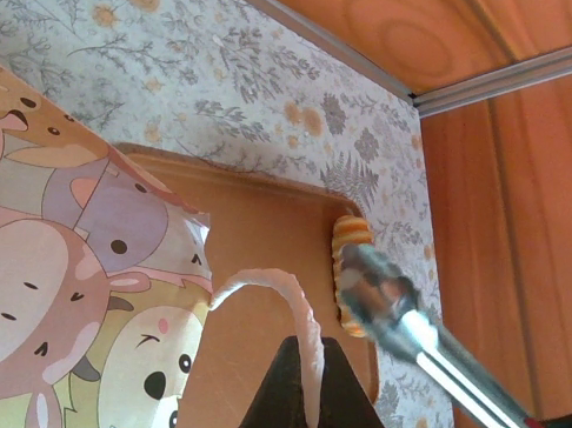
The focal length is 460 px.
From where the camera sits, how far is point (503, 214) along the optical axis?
0.81 metres

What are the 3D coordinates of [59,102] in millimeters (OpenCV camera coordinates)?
(-171, -84, 346)

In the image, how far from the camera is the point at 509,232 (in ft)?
2.62

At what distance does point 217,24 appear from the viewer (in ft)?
1.61

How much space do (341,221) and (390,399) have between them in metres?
0.26

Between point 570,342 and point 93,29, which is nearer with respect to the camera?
point 93,29

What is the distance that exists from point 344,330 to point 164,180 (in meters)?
0.30

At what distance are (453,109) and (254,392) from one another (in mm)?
689

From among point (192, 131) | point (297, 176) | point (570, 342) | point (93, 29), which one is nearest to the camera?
point (93, 29)

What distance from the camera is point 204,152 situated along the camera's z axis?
449 mm

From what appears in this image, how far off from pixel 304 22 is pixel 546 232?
52.8cm

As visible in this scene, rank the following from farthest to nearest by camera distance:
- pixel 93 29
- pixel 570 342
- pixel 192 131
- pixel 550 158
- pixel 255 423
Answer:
pixel 550 158, pixel 570 342, pixel 192 131, pixel 93 29, pixel 255 423

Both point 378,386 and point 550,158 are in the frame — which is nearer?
point 378,386

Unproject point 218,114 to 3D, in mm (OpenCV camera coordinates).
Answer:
(-69, -102, 471)

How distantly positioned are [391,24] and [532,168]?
0.36m

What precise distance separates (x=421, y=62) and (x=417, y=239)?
31.2 cm

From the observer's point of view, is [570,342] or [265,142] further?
[570,342]

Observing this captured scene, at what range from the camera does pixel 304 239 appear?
0.54 metres

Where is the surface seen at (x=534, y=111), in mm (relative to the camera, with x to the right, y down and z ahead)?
(444, -183, 796)

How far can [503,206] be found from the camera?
2.661ft

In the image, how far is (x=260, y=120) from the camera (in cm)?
52.0

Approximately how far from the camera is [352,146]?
665 millimetres

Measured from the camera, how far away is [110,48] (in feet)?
1.27
